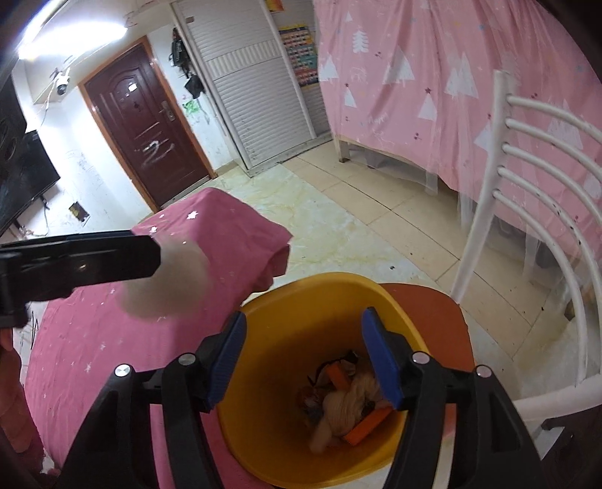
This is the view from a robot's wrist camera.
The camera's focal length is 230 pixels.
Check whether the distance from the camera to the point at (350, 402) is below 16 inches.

yes

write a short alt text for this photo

a robot gripper above a yellow bin beside a pink-covered surface in a tiled room.

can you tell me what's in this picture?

a black gripper with blue-tipped jaws is over a yellow bin with some odds and ends in it, in a room with pink fabric, a white chair and a dark door.

